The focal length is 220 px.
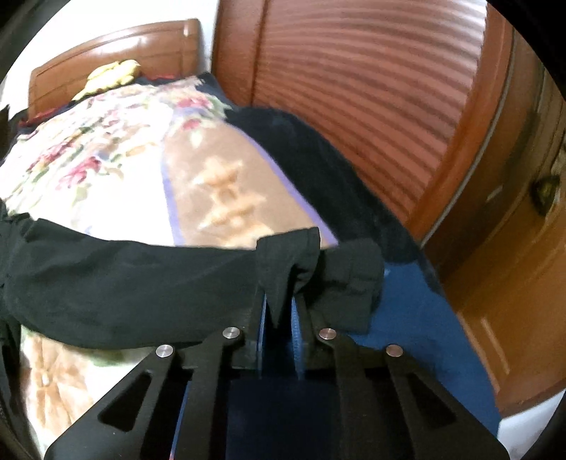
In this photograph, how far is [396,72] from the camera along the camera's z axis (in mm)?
209

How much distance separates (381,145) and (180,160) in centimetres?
31.9

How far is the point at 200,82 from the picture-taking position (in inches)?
36.65

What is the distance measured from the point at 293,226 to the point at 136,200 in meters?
0.239

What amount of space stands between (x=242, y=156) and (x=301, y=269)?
233mm

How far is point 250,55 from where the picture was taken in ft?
1.870

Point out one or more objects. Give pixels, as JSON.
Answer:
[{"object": "blue sheet", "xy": [425, 336]}]

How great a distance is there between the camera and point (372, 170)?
0.329 m

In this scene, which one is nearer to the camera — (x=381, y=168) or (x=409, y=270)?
(x=409, y=270)

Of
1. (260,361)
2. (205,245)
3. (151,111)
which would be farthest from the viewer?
(151,111)

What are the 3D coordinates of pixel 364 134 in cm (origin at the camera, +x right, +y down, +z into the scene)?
(14.6, -16.6, 31.6)

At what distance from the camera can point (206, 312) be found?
0.138 metres

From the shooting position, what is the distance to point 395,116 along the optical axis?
0.249m

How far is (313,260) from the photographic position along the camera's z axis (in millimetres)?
117

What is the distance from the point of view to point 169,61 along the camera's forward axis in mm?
1037

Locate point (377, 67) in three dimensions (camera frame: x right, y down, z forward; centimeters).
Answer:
(15.2, -25.3, 23.0)

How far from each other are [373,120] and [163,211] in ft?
1.113

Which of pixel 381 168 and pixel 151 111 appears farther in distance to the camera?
pixel 151 111
